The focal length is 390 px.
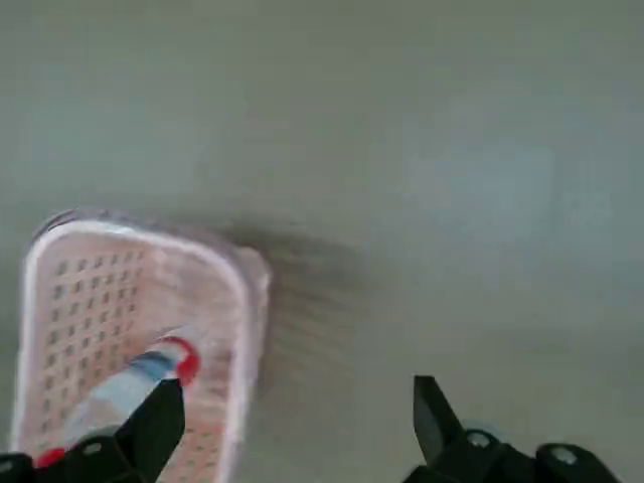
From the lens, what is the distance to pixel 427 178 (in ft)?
1.495

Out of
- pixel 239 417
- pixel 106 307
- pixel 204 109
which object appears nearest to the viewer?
pixel 239 417

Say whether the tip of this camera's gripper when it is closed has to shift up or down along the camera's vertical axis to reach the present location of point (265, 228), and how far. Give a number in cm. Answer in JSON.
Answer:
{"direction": "up", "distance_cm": 7.2}

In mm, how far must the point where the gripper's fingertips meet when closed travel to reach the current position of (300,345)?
340

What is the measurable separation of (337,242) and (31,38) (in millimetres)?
457

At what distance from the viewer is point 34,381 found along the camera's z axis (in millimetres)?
368

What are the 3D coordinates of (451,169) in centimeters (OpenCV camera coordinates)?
(14.9, -8.6, 45.2)

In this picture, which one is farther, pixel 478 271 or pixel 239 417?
pixel 478 271

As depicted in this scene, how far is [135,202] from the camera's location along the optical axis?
1.606 ft

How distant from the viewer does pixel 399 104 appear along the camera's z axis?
1.479 feet

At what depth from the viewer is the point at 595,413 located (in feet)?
1.515

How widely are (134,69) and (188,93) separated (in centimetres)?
7.5

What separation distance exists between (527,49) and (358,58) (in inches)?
7.43

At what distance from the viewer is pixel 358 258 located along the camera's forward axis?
0.471m

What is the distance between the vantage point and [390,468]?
0.491 metres

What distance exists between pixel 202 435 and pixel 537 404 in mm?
404

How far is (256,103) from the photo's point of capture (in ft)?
1.527

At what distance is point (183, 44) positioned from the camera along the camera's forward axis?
467mm

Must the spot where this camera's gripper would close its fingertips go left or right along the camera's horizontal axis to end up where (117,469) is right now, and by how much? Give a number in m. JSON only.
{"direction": "left", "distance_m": 0.037}

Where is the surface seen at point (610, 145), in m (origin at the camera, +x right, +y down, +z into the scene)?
(0.322, -0.110, 0.434)

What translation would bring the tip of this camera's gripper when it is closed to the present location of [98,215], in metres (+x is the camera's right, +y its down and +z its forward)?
(-0.178, -0.077, 0.164)

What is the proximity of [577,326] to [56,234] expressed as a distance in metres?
0.550

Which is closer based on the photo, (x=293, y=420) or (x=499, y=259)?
(x=499, y=259)

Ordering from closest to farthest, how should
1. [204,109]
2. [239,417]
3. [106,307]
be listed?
[239,417], [106,307], [204,109]

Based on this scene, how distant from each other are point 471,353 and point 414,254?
0.460 feet

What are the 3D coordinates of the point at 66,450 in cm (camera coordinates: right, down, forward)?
(-24.5, 19.8, 36.9)

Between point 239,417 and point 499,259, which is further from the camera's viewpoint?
point 499,259
